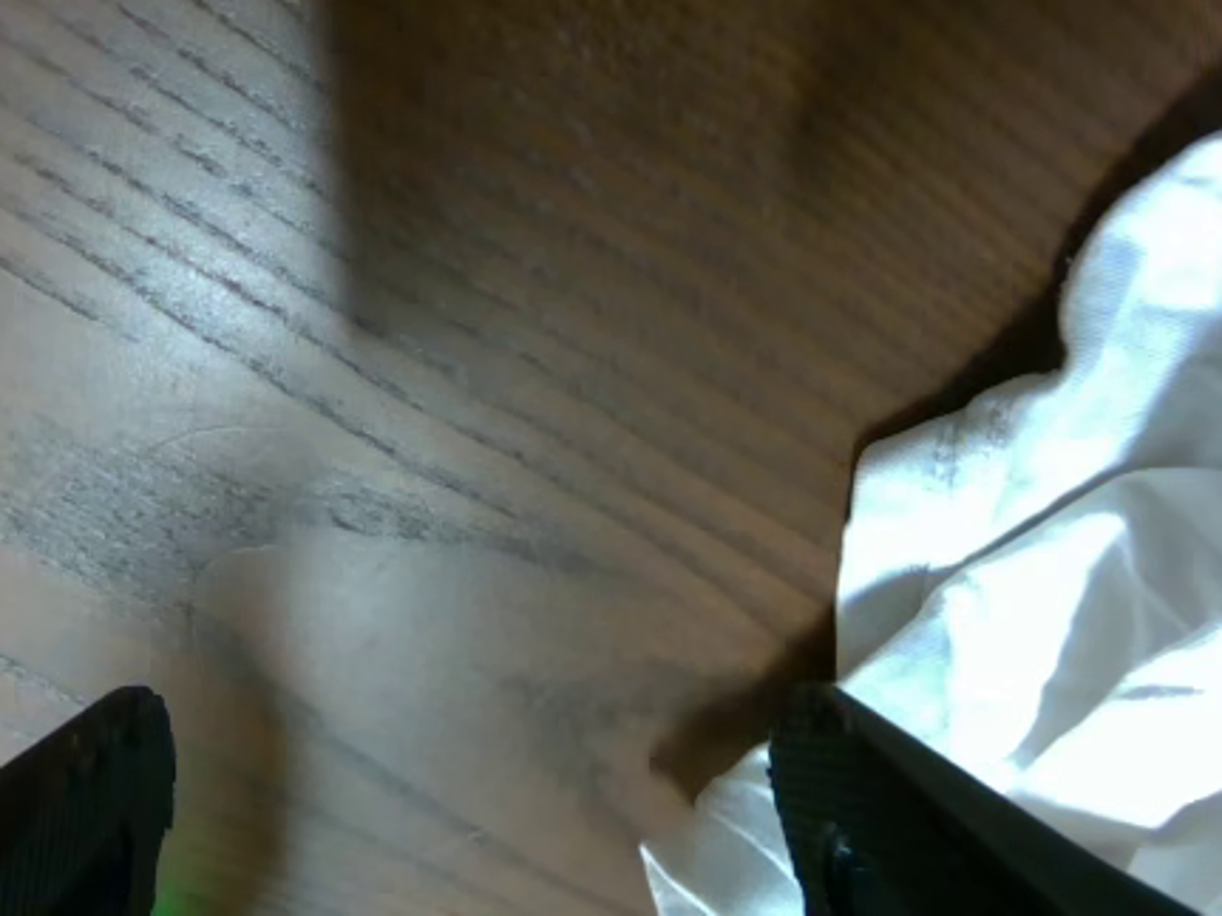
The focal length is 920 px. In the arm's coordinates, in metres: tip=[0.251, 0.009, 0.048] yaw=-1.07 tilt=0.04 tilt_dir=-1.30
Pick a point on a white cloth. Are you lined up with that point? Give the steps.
White cloth: pixel (1107, 560)
Where the gripper would land: (457, 441)
Gap right in the image ≈ 0.106 m
Gap up in the image ≈ -0.016 m
Image right, in the arm's axes = (cos(yaw), sin(yaw)) = (cos(-1.07), sin(-1.07)) = (0.480, -0.877)
Image up, in the arm's axes = (-sin(yaw), cos(yaw)) = (0.877, 0.480)
Move = gap right × image right + gap up × image up = 0.106 × (0.480, -0.877) + (-0.016) × (0.877, 0.480) = (0.037, -0.101) m
Goal = tip + move = (0.251, 0.009) + (0.037, -0.101) = (0.288, -0.092) m
Length of the move = √(0.037² + (-0.101)²) = 0.108 m
Lined up (within 0.02 m)? 0.108 ≥ 0.02, so no
